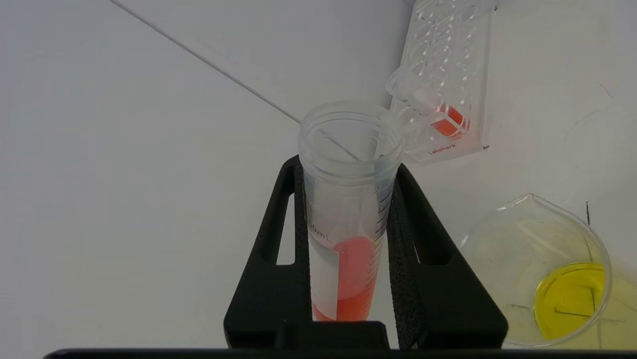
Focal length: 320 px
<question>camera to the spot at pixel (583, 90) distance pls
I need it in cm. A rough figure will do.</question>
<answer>31 centimetres</answer>
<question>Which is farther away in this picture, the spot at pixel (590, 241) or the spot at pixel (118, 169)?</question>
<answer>The spot at pixel (118, 169)</answer>
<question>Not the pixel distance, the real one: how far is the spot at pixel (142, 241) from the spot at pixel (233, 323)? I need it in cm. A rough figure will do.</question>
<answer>31 centimetres</answer>
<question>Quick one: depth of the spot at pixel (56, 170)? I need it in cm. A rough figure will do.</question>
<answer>31 centimetres</answer>
